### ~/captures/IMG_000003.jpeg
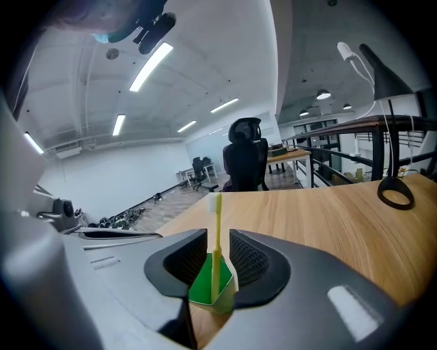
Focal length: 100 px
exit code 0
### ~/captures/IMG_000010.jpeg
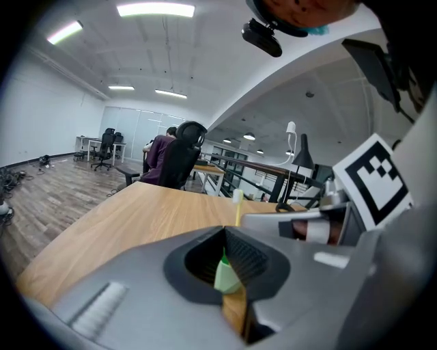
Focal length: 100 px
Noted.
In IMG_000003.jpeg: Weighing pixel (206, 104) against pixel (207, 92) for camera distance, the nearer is pixel (207, 92).
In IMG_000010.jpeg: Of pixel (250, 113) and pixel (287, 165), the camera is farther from pixel (287, 165).
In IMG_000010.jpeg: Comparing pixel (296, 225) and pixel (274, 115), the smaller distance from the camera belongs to pixel (296, 225).
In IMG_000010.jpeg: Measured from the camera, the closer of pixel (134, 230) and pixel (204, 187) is pixel (134, 230).
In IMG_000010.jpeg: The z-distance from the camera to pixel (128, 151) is 3.65 m.
